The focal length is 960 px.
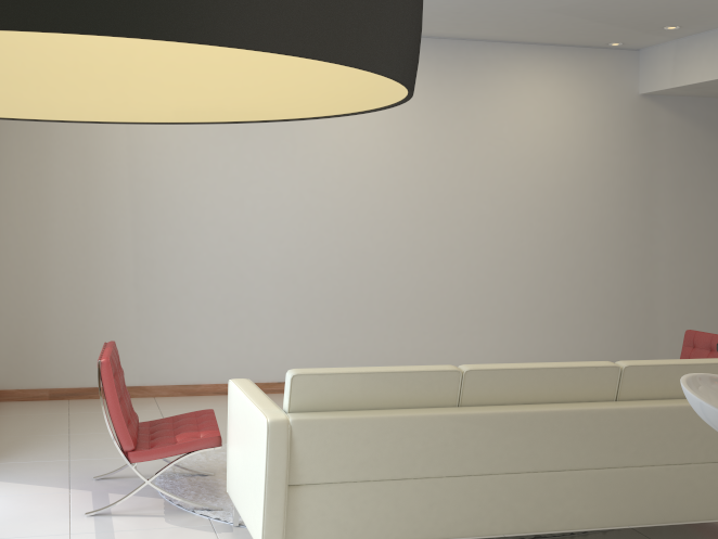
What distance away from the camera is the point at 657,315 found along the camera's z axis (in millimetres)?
9513

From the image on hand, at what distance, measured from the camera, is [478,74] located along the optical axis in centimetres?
881

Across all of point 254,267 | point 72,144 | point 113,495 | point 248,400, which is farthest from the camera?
point 254,267

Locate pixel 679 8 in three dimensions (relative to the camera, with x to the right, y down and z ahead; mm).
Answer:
(2457, -2009, 7395)

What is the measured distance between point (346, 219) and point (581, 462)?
4.37 meters

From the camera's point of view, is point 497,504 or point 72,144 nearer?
point 497,504

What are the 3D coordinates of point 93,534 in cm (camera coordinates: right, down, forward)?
(-130, 129, 476)

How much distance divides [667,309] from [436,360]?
7.92 ft

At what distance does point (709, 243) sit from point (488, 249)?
2.34 m

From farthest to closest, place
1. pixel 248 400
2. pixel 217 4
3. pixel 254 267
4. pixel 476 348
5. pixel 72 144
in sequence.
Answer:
pixel 476 348 > pixel 254 267 > pixel 72 144 > pixel 248 400 > pixel 217 4

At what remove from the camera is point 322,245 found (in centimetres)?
848

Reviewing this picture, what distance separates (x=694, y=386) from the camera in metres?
3.69

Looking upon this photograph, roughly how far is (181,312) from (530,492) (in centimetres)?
437

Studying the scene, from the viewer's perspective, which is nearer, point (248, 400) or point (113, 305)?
point (248, 400)

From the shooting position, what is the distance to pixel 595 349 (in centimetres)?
934

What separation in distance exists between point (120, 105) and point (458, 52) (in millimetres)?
7971

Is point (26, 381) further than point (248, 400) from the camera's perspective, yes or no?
Yes

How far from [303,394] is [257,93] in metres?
3.18

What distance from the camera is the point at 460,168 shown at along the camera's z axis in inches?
347

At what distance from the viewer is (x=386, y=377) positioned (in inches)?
166

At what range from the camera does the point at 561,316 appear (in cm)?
921

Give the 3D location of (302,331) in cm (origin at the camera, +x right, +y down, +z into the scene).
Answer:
(-50, 54, 848)

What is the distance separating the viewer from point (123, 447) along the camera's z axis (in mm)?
5035
